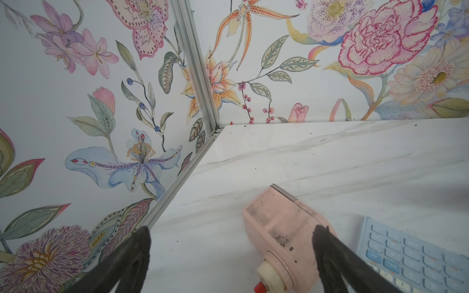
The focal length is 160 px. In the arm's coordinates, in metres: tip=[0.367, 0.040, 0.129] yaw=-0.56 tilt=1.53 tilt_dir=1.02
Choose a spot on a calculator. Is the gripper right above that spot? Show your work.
Calculator: at (415, 259)
Spot straight below the gripper: below the picture
Offset right in the picture ≈ 0.155 m
Offset up in the picture ≈ 0.025 m
Picture right, in the arm's axes = (cos(yaw), sin(yaw)) = (cos(-0.56), sin(-0.56)) = (0.847, -0.531)
Picture up, in the arm's axes = (-sin(yaw), cos(yaw)) = (0.531, 0.847)
Move = offset right · picture right + offset up · picture up = 0.155 · (0.847, -0.531) + 0.025 · (0.531, 0.847) = (0.145, -0.061) m
Goal = tip + move = (0.367, 0.040) + (0.145, -0.061) = (0.512, -0.021) m
Distance to move = √(0.145² + (-0.061)²) = 0.157 m
Lined up (within 0.02 m)? 0.157 ≥ 0.02, so no
